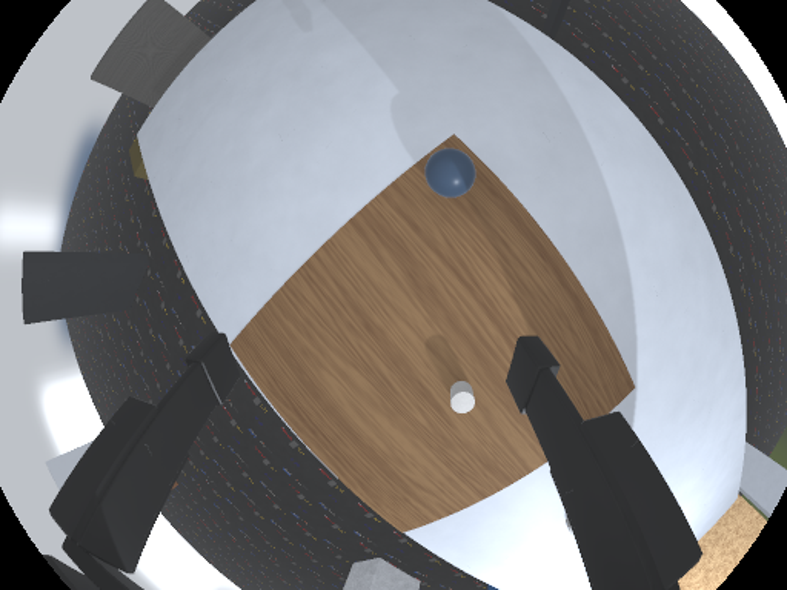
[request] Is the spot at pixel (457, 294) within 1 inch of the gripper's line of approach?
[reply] No
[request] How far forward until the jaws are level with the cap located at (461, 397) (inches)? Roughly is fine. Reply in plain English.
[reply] Projected onto the approach axis, the distance from the fingertips to the cap located at (461, 397) comes to 3 inches.
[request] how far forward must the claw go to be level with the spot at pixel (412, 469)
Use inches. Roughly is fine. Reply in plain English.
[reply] Along the gripper's pointing direction, the spot at pixel (412, 469) lies ahead of the fingertips by 3 inches.
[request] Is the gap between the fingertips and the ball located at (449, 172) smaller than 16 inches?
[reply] Yes
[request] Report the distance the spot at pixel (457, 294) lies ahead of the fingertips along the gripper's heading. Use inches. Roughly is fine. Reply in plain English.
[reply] Counting only the direction the gripper points, the spot at pixel (457, 294) is ahead of the jaw tips by 6 inches.
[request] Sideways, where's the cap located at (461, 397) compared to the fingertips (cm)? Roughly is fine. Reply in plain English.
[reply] The arm's lateral step to align the jaws with the cap located at (461, 397) is 7 centimeters right.
